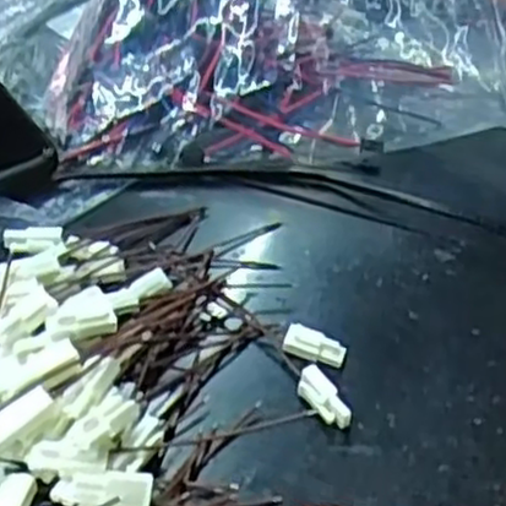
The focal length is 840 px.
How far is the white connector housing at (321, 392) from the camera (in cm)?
32.2
